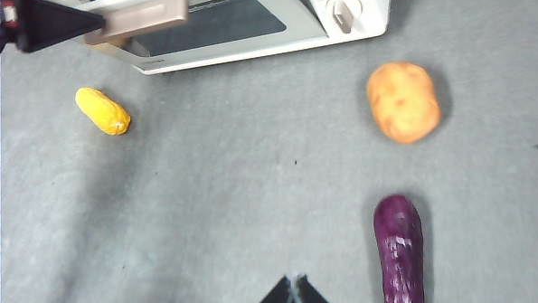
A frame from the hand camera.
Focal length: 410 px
the dark purple long vegetable located at x=396, y=218 horizontal side vs hand: right
TCP delta to the potato located at x=401, y=87 (millimeters; positive means right and up and forward): [101, 38, 294]
the dark purple long vegetable located at x=396, y=218 offset from the gripper tips along pointing direction (millimeters): 230
